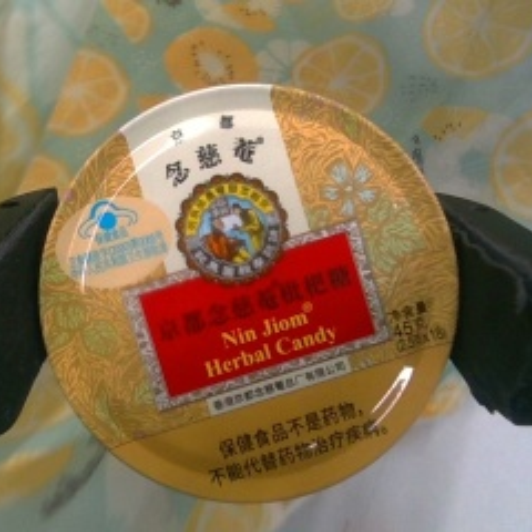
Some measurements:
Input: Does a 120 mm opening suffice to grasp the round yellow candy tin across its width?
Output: Yep.
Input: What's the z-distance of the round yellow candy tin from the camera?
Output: 71 mm or so.
